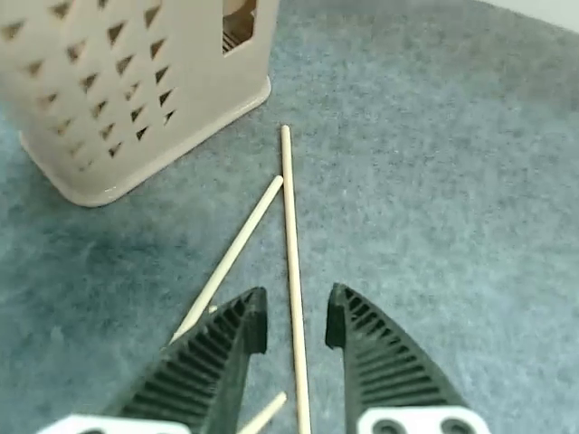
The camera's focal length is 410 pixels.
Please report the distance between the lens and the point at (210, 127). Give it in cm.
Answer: 26.1 cm
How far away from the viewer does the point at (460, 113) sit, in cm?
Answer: 31.0 cm
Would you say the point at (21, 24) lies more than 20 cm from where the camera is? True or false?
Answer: false
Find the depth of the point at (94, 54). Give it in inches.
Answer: 6.3 in
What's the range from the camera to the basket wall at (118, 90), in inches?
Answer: 7.2 in
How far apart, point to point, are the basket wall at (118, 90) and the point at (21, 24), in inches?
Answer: 2.1 in
